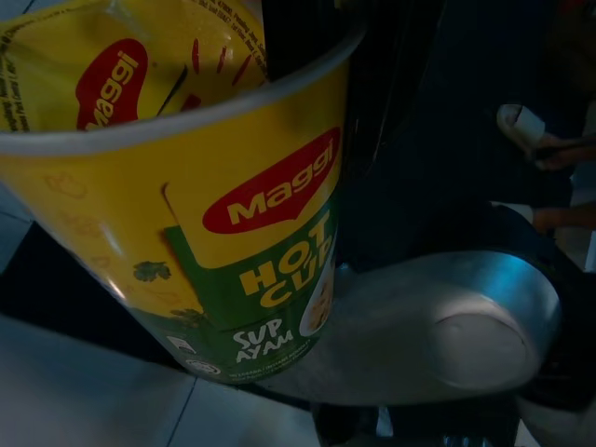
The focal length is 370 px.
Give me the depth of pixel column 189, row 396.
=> Looks like 27.9 in.
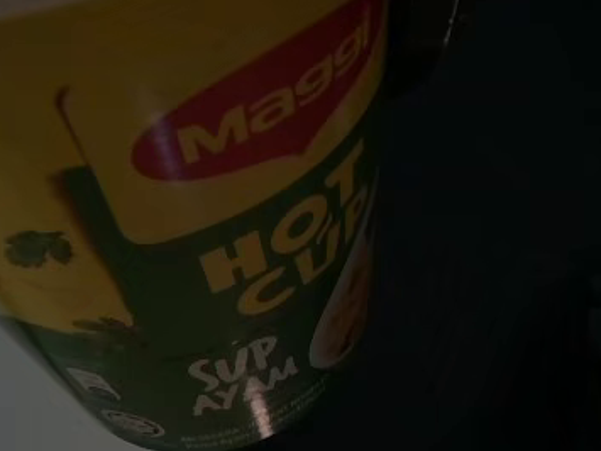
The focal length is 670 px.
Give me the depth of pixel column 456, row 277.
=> Looks like 19.0 in.
